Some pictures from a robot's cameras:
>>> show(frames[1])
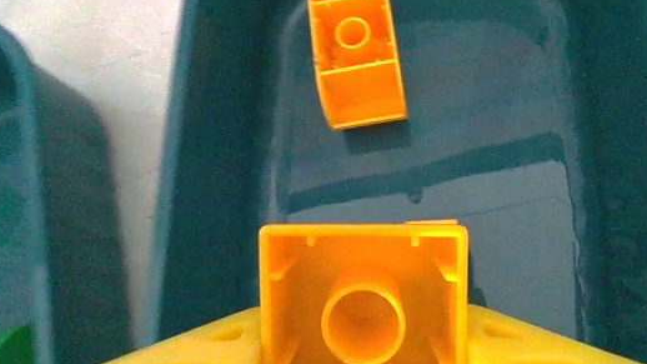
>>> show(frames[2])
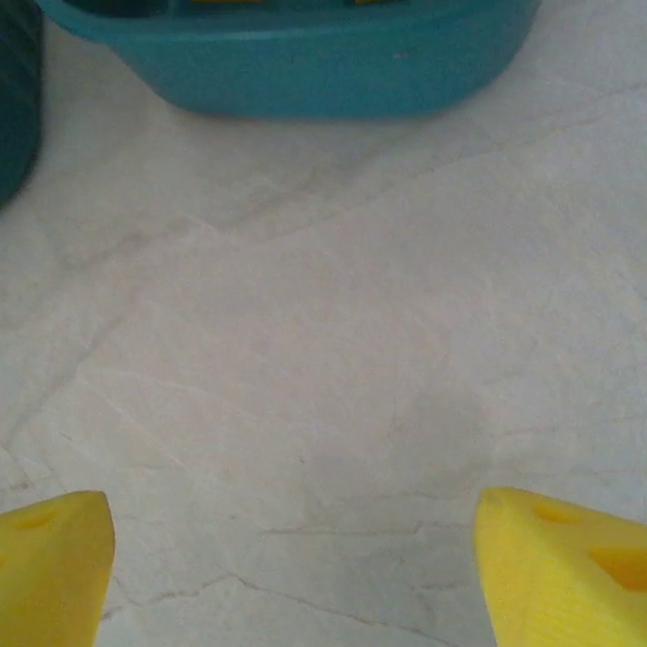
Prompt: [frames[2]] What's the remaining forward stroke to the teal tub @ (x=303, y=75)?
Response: 10.1 cm

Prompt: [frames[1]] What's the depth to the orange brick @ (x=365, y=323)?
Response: 8.5 cm

